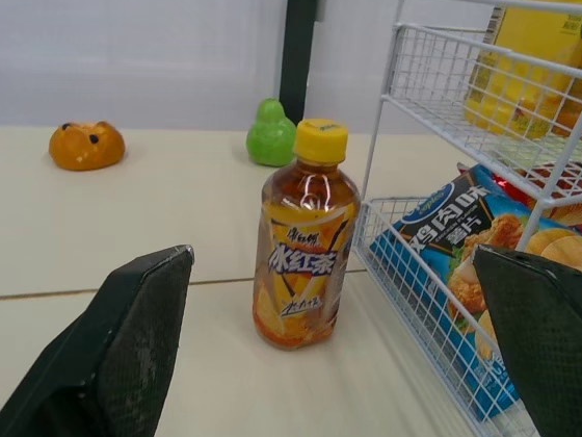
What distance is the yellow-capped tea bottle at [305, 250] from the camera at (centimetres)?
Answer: 24.6 cm
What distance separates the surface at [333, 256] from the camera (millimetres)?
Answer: 254 mm
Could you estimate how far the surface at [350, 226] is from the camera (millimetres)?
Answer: 254 mm
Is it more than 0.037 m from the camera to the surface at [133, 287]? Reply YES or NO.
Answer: YES
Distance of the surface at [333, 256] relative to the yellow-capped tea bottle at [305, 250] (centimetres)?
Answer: 2.0 cm
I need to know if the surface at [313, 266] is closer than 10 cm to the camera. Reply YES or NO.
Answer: NO
